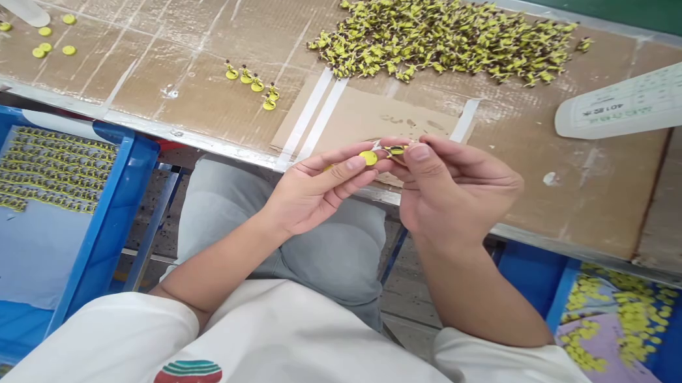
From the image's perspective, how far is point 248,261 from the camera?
0.717 ft

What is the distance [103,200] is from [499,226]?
65.6 centimetres

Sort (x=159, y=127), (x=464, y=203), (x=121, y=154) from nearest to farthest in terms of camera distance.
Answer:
(x=464, y=203) → (x=159, y=127) → (x=121, y=154)

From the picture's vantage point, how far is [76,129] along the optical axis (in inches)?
12.38

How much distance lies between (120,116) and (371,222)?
1.431ft

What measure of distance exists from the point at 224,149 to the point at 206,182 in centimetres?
11.3

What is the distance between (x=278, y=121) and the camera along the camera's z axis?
0.266 meters

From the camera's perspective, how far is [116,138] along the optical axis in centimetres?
29.2

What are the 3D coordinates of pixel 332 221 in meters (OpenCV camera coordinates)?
(-0.016, 0.064, 0.353)

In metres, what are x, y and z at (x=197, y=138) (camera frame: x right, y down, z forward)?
(-0.194, -0.097, 0.232)

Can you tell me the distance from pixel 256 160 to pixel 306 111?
11.2 centimetres

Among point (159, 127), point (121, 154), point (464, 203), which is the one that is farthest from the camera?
point (121, 154)

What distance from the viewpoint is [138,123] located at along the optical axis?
206 millimetres

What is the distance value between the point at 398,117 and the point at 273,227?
10.09 inches

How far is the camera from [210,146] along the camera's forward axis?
0.238 meters

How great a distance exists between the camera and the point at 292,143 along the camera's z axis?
0.269 m

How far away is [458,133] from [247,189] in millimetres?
329

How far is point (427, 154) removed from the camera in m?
0.170

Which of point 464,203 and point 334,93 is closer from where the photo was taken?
point 464,203

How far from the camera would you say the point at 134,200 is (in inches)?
14.45

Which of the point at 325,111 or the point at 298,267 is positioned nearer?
the point at 325,111

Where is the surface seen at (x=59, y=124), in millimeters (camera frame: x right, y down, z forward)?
(-676, -215, 299)
